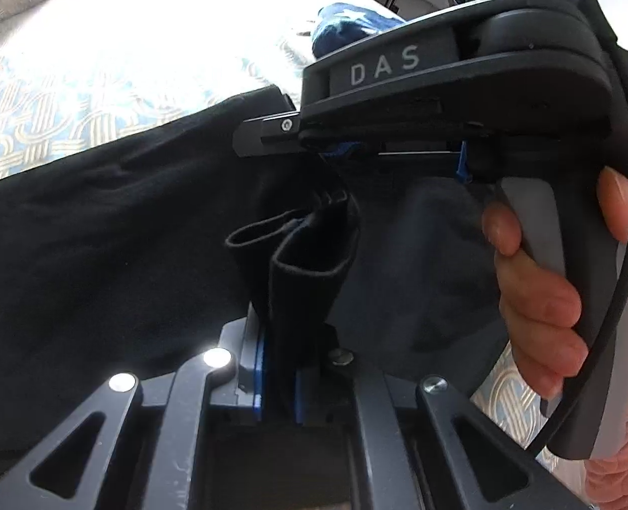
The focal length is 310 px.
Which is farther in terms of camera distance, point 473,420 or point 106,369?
point 106,369

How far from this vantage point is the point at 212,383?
7.4cm

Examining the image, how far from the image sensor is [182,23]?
320 millimetres

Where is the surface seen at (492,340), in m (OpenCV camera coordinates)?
(0.140, 0.069, 0.206)

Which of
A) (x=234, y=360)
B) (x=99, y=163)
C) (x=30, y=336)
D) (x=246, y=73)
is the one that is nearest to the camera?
(x=234, y=360)

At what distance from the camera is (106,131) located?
201mm

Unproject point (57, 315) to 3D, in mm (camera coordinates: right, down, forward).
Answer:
(-143, 39, 129)

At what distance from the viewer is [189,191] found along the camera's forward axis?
0.601ft

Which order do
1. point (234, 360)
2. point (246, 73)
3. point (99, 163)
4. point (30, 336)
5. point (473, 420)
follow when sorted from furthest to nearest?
point (246, 73), point (99, 163), point (30, 336), point (234, 360), point (473, 420)

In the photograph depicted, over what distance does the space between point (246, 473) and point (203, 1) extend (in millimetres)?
635

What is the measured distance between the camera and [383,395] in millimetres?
69

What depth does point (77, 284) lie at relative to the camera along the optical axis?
0.14m

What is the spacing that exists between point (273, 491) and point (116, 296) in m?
0.14

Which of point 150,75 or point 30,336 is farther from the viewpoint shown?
point 150,75

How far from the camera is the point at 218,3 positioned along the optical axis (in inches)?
15.23

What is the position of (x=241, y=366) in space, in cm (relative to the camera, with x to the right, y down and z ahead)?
(-1.9, 3.1, 8.0)

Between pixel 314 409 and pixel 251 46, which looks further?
pixel 251 46

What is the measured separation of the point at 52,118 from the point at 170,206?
0.18 metres

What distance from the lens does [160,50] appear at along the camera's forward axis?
0.27 m

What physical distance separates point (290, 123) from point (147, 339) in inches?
5.21

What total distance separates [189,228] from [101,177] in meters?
0.08

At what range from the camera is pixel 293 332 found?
0.266ft

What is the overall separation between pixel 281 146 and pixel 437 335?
6.47 inches
